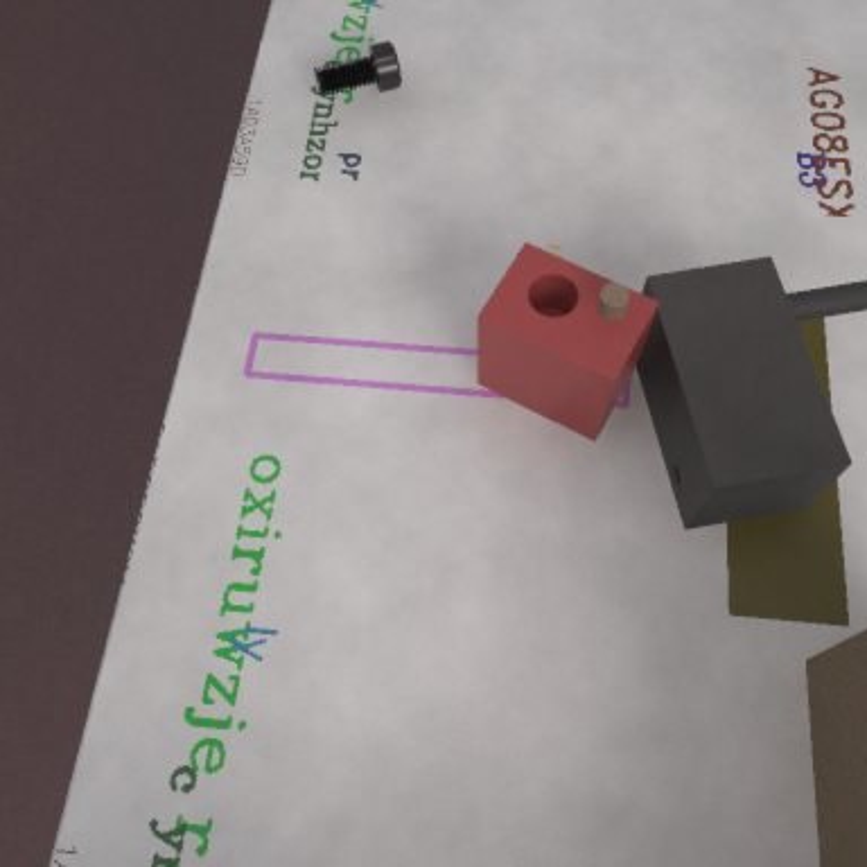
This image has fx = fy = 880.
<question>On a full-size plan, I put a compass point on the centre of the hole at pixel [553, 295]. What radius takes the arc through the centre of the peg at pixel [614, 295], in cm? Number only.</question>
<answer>2.4</answer>
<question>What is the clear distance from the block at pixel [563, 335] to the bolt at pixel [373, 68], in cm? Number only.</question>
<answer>15.5</answer>
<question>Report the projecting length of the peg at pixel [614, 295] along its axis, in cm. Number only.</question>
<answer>1.0</answer>
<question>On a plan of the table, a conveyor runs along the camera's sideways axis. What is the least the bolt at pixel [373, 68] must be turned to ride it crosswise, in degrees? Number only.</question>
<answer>79</answer>
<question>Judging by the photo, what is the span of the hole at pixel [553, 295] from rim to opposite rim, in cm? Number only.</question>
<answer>2.1</answer>
